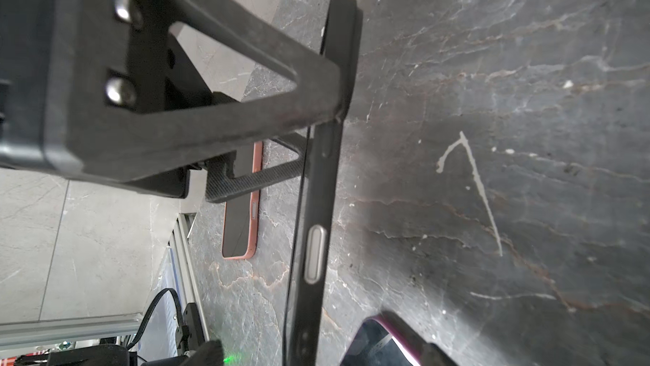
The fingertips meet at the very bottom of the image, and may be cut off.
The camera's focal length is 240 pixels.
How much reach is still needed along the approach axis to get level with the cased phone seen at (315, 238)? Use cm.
about 0.7 centimetres
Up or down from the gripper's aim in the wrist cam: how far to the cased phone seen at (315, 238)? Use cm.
4.5 centimetres up
